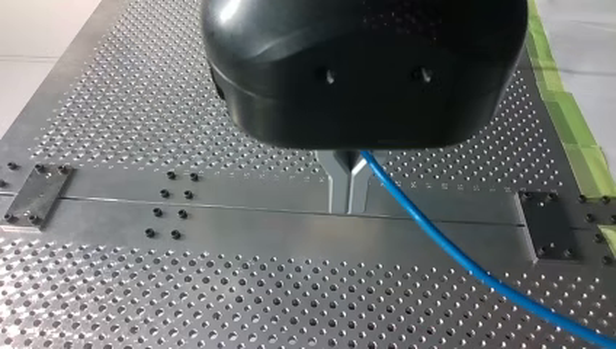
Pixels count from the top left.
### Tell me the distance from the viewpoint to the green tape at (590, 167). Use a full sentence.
The green tape at (590, 167) has a depth from the camera of 59.8 cm.

